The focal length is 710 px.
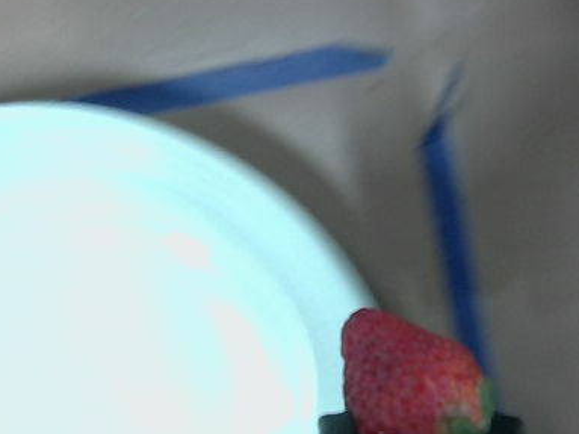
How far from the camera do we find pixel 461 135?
0.216 m

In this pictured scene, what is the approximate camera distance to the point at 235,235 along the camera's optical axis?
22.6 cm

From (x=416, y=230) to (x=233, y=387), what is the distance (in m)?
0.084

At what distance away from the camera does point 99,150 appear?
0.715 ft

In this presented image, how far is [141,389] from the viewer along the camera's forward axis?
9.95 inches

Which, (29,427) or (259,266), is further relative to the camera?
(29,427)

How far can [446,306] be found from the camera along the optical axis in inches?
9.16

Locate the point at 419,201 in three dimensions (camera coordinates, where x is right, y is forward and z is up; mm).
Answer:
(42, 224, 5)

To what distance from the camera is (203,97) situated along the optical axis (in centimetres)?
22.4

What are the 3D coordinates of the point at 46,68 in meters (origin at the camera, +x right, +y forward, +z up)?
(-0.075, 0.229, 0.046)

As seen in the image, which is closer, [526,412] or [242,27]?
[242,27]

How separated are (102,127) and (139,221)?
0.035 metres

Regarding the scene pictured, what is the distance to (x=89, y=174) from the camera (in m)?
0.225

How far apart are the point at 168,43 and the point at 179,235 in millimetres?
60

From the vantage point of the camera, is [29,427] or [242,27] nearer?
[242,27]

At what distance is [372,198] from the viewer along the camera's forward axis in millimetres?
226

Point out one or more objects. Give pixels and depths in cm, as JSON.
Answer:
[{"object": "strawberry", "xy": [410, 392], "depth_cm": 14.1}]

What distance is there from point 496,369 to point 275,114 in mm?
114
